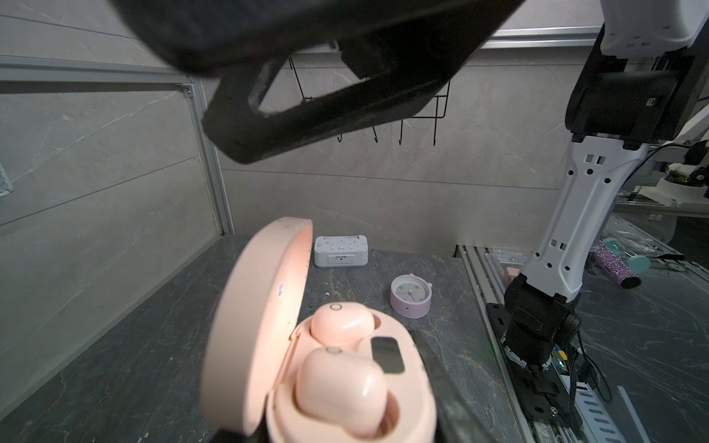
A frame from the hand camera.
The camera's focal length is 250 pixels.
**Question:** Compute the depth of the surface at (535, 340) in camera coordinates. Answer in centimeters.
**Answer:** Around 37.9 centimeters

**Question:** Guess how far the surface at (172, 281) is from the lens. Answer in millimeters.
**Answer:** Around 584 millimeters

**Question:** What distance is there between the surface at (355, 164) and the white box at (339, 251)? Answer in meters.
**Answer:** Around 0.228 meters

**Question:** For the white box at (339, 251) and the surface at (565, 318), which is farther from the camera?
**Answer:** The white box at (339, 251)

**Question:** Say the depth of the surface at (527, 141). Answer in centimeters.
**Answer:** Around 60.3 centimeters

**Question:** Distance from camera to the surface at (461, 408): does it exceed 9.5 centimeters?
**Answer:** No

